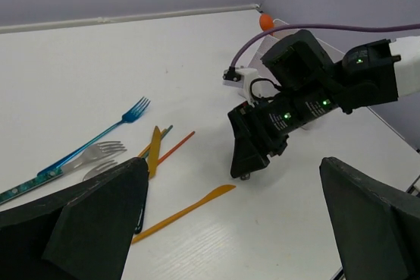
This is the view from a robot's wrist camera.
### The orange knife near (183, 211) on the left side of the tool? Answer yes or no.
Yes

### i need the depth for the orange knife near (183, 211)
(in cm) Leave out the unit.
44.5

